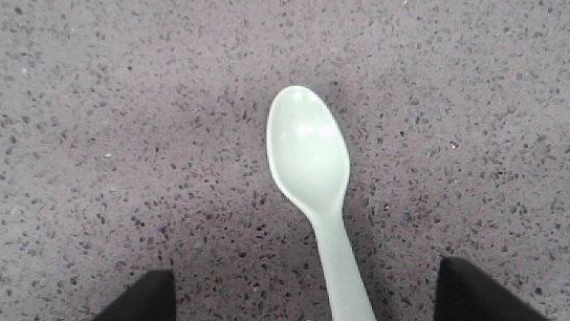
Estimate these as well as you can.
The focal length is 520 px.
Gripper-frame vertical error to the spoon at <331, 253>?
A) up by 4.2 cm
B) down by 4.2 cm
B
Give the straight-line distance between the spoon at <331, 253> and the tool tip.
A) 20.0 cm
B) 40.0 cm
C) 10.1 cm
C
